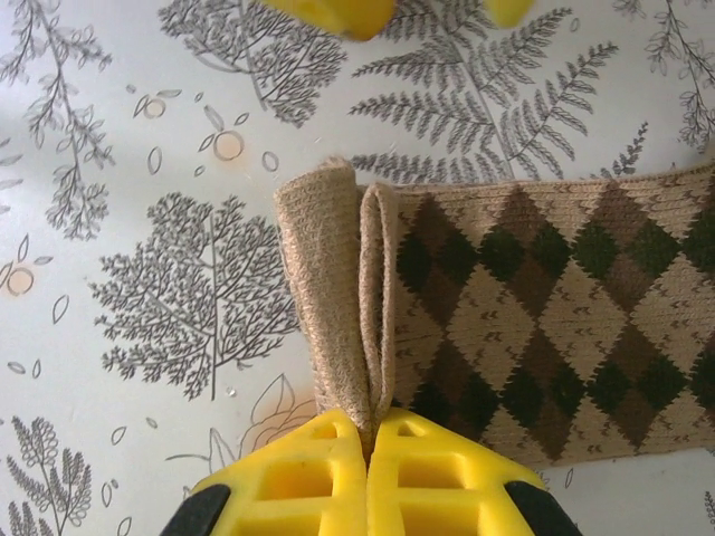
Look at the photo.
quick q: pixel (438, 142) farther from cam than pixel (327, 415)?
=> yes
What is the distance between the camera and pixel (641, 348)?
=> 12.8 cm
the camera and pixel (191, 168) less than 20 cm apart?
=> yes
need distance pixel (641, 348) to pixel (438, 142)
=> 8.7 cm
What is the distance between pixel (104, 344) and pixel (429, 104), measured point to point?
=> 12.3 cm
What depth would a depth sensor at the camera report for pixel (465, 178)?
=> 13.7 cm
